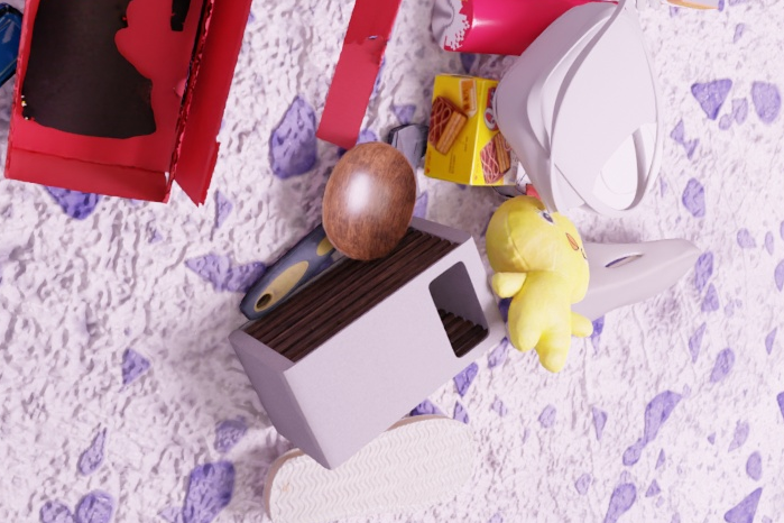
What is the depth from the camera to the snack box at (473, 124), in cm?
103.9
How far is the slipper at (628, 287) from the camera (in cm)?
117.0
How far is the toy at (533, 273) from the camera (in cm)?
103.8
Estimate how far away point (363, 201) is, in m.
0.974
